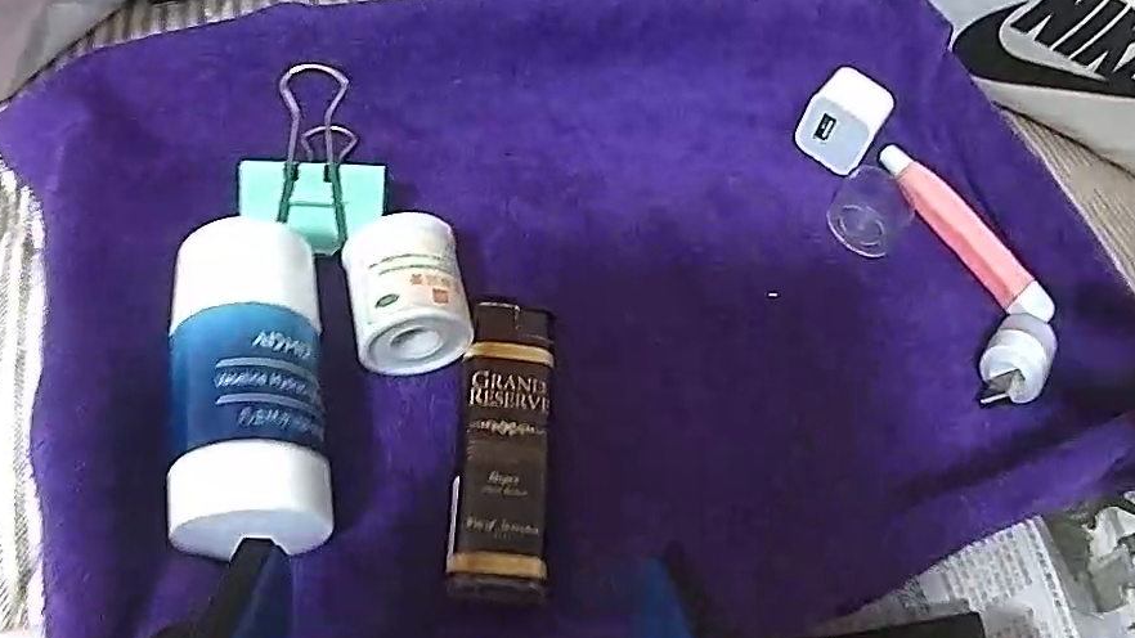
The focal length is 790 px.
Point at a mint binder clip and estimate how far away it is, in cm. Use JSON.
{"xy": [312, 196], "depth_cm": 21.6}
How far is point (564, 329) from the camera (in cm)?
21.7
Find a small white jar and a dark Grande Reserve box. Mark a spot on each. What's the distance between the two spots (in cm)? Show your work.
Small white jar: at (406, 292), depth ≈ 18.6 cm
Dark Grande Reserve box: at (503, 453), depth ≈ 18.6 cm
Gap across the image ≈ 4.4 cm
Depth gap = 18.6 − 18.6 = 0.0 cm
Distance = √(gap across the image² + depth gap²) = √(4.4² + 0.0²) = 4.4 cm
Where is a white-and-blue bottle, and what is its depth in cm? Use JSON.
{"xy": [246, 383], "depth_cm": 16.3}
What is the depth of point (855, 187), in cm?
26.1
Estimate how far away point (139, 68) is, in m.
0.221
